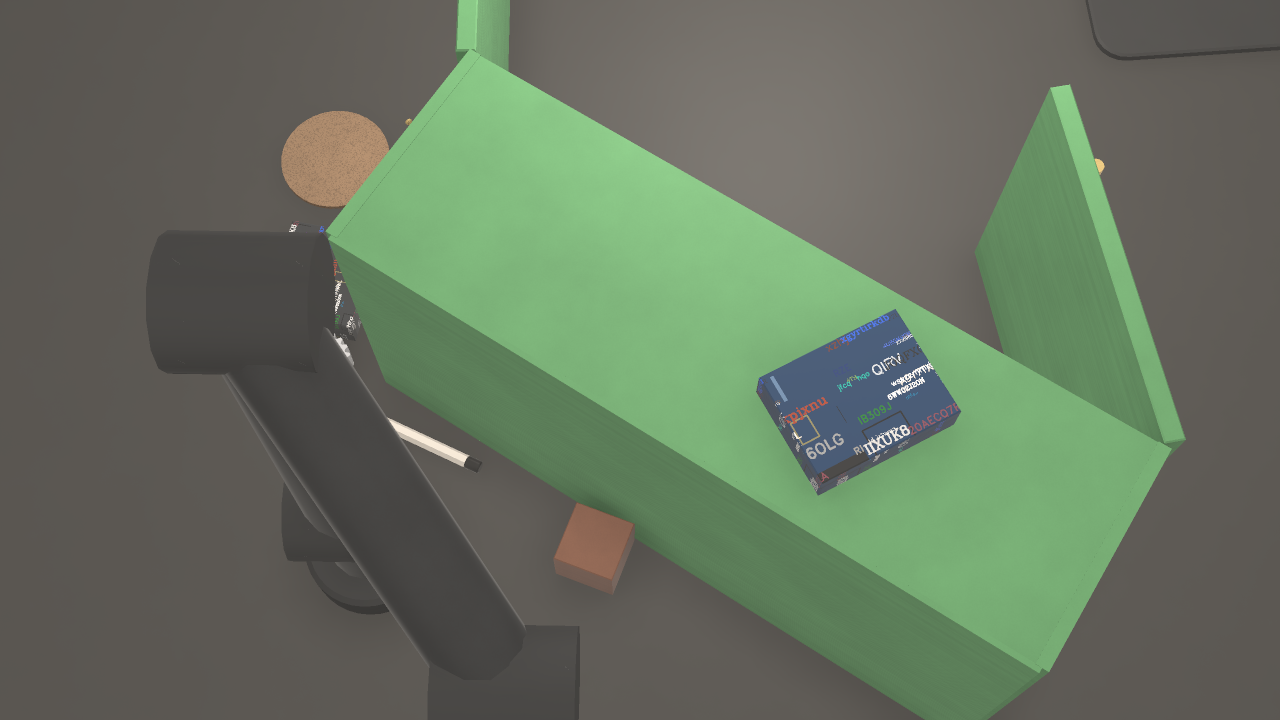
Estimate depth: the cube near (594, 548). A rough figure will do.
The depth of the cube near (594, 548) is 47 in.
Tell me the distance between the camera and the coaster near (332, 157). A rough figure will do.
The z-distance from the camera to the coaster near (332, 157) is 54 in.
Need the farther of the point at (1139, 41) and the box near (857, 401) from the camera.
Comparing the point at (1139, 41) with the box near (857, 401), the object at greater depth is the point at (1139, 41).
